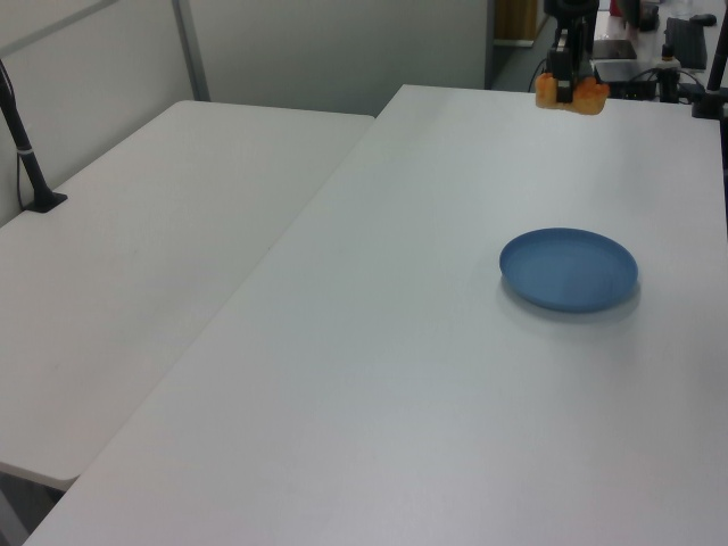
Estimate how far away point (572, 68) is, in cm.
99.3
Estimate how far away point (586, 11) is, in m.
0.936
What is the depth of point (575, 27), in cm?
95.9
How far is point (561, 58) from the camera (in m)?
0.953
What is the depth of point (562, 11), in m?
0.940
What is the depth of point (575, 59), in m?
0.985
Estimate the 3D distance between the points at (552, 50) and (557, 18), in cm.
4.4
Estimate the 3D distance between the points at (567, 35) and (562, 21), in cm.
2.1
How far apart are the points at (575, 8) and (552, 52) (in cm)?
6.2
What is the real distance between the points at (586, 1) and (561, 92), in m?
0.134
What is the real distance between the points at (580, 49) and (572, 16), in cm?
7.5
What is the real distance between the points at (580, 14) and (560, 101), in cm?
13.7
